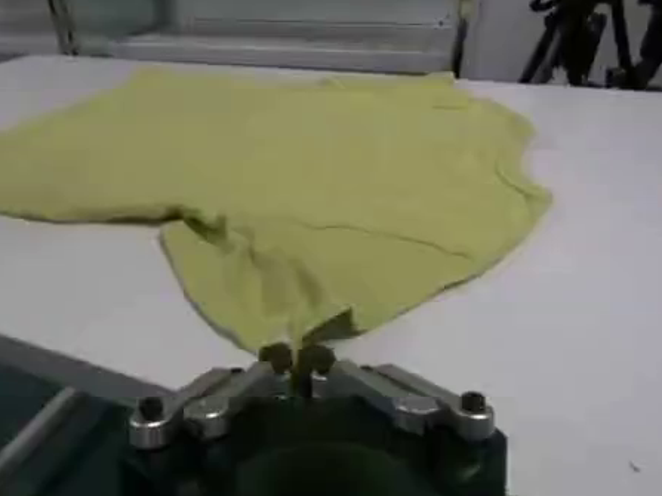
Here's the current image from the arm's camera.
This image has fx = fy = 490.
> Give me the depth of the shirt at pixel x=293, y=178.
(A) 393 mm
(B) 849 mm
A
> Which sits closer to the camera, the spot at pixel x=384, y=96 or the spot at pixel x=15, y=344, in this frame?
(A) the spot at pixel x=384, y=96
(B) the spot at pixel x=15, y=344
B
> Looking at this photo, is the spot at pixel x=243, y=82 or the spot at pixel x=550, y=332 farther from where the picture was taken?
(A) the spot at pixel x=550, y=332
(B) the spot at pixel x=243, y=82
B
